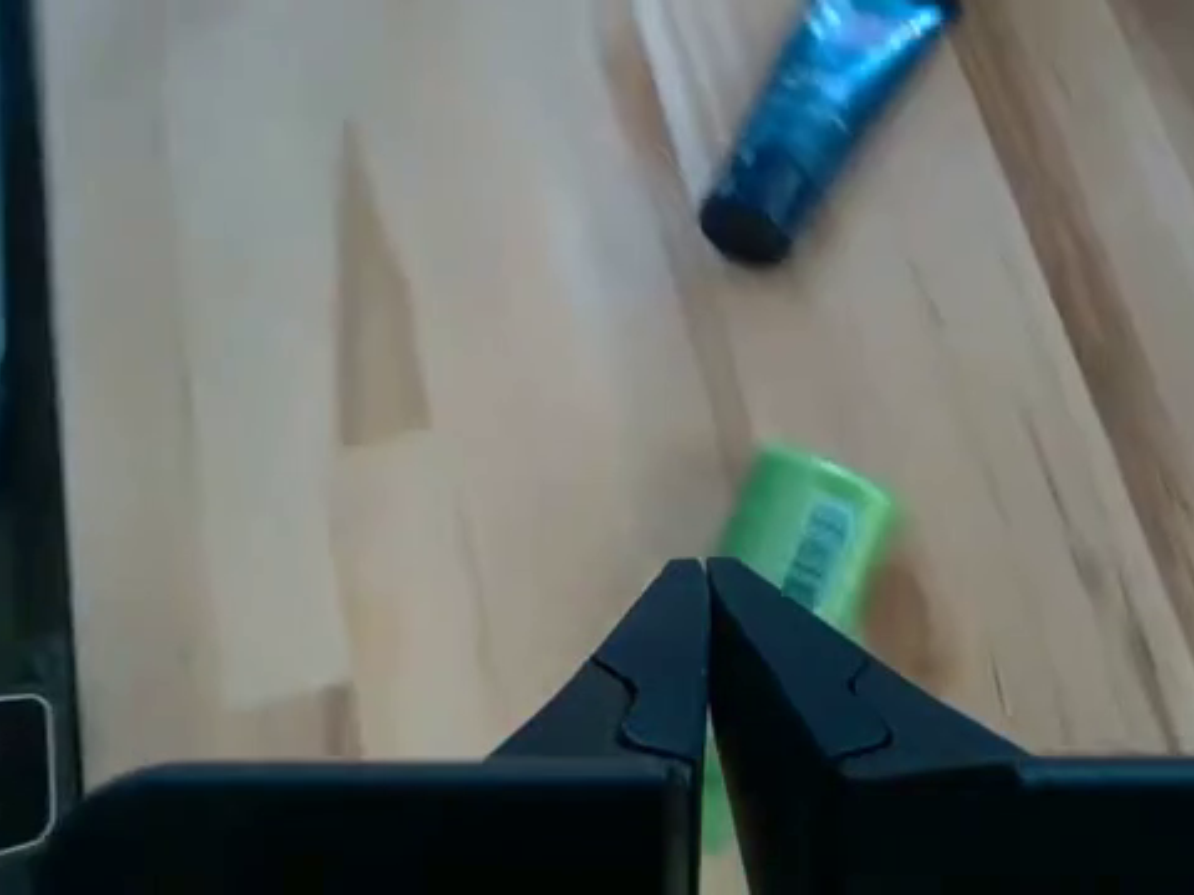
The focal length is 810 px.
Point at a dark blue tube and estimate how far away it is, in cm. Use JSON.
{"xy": [856, 48], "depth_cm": 22.9}
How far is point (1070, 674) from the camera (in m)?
0.199
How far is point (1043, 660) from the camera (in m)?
0.201
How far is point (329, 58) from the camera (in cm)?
28.3
